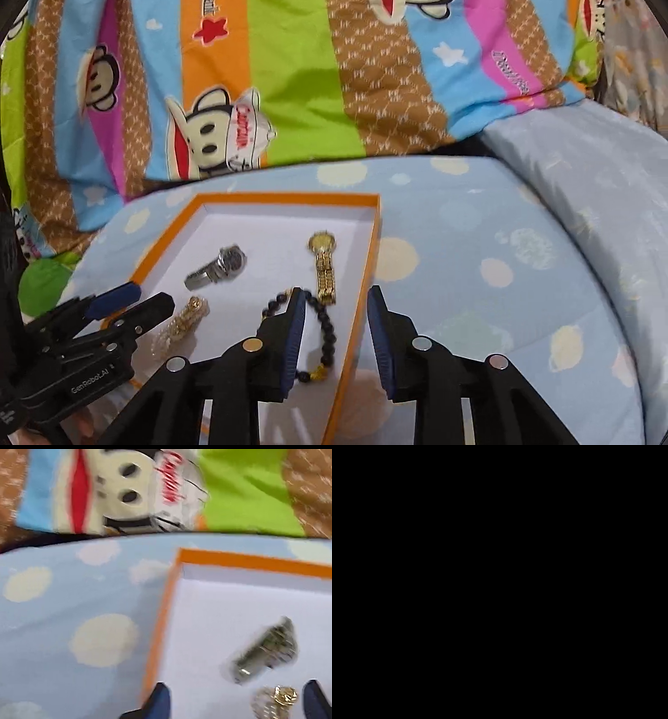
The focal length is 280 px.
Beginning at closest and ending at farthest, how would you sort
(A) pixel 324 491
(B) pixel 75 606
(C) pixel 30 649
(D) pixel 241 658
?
(D) pixel 241 658
(C) pixel 30 649
(B) pixel 75 606
(A) pixel 324 491

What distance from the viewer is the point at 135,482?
34.3 centimetres

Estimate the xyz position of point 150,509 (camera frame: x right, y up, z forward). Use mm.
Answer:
(-22, 95, 348)

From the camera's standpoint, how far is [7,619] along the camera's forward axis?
20.7cm

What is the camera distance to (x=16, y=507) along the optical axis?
1.121 feet

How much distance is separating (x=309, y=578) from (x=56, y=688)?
0.218 meters

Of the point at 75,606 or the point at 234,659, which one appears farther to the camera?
the point at 75,606

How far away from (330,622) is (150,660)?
0.492ft

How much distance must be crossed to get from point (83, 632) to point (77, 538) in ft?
0.675

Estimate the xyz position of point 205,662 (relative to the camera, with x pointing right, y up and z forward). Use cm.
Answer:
(2.4, -5.0, 16.9)

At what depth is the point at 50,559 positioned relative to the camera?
0.274 meters

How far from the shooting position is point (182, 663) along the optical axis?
0.169 meters

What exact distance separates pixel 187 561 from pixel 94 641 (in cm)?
10.1

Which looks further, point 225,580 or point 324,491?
point 324,491

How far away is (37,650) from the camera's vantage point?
0.180 m

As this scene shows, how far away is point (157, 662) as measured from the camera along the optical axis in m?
0.155

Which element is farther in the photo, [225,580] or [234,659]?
[225,580]

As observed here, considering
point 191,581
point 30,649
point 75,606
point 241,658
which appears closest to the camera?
point 241,658

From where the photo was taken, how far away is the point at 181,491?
36.9 centimetres

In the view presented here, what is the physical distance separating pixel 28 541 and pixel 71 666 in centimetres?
25.9

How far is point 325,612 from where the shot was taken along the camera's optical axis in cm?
20.3

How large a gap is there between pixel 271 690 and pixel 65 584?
19.0cm

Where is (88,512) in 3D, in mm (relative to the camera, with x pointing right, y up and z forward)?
(-106, 95, 351)
